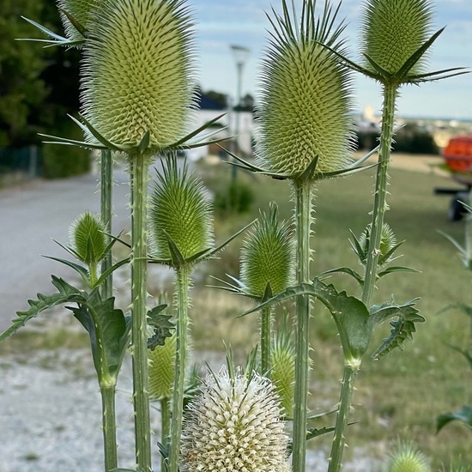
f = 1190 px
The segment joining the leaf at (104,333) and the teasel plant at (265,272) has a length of 11.8 centimeters.
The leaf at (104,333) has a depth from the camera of 81.3 centimeters.
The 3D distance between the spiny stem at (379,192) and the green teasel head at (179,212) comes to 13.2 centimeters.
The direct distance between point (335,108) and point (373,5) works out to 8.2 centimeters.
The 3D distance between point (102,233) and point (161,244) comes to 5.8 centimeters.
